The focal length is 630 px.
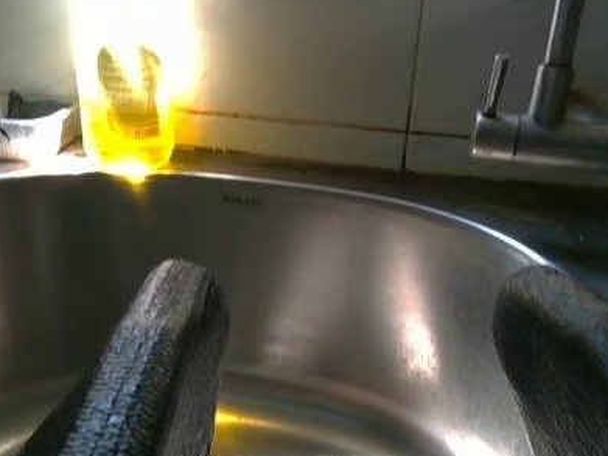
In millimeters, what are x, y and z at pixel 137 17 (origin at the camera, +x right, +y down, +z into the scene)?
(-124, -157, 473)

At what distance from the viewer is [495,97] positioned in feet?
1.231

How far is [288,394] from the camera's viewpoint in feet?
1.706

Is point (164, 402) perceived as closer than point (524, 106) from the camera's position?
Yes

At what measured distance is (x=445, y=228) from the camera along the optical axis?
1.433ft

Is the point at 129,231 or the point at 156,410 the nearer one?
the point at 156,410

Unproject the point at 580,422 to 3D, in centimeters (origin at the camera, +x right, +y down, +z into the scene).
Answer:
(3.4, 2.4, 7.6)

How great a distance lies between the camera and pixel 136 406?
0.209ft

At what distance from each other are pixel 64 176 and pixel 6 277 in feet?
0.284

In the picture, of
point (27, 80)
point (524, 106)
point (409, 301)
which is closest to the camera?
point (524, 106)

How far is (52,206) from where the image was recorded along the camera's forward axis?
1.579ft

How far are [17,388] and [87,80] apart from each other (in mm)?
243

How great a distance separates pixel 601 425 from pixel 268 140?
478 millimetres

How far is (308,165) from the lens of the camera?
52.2 cm

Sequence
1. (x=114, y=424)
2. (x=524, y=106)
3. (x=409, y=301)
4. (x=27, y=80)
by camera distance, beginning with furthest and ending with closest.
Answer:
(x=27, y=80) → (x=409, y=301) → (x=524, y=106) → (x=114, y=424)

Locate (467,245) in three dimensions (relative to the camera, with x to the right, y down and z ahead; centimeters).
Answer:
(11.0, 1.1, 42.3)

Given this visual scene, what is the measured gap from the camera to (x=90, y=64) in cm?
46.3

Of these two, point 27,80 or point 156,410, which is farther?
point 27,80

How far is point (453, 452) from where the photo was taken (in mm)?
440

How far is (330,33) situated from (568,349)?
1.469ft

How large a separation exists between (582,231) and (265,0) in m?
0.293

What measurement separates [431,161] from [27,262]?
0.326 meters

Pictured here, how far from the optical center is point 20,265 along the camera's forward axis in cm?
47.5
